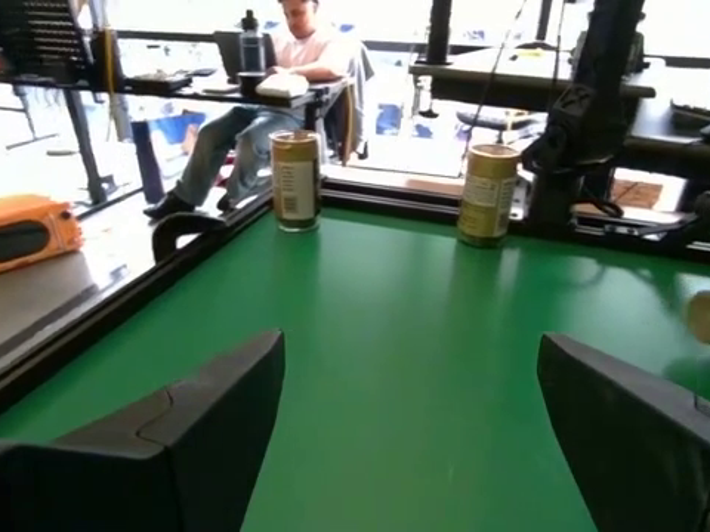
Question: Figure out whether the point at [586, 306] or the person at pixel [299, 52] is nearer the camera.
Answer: Looks like the point at [586, 306].

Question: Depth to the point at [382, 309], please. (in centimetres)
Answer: It's about 44.0 cm away.

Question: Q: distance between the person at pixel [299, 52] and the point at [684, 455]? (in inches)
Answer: They're about 95.6 in apart.

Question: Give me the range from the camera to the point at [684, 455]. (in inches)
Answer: Looks like 2.5 in.

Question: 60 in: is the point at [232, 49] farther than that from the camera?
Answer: yes

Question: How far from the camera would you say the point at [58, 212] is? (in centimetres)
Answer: 221.7 cm or so.

